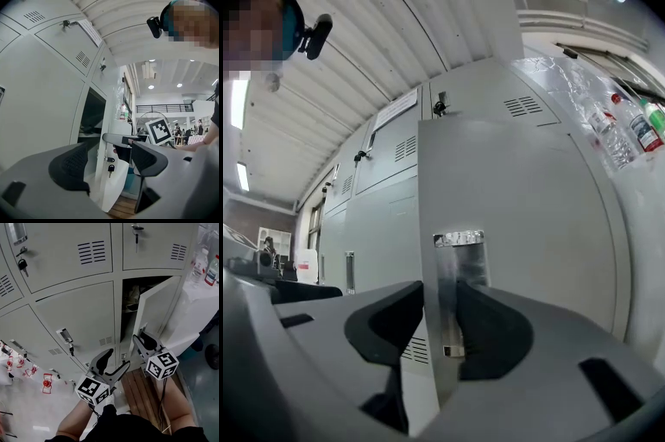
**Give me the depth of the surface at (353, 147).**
approximately 48.2 cm

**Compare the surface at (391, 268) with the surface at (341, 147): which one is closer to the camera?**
the surface at (391, 268)

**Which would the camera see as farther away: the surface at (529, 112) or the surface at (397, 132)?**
the surface at (397, 132)

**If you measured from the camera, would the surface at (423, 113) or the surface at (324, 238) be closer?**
the surface at (423, 113)

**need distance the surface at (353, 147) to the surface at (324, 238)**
approximately 42.8 cm

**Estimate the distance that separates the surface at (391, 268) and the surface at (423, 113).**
approximately 42.3 cm

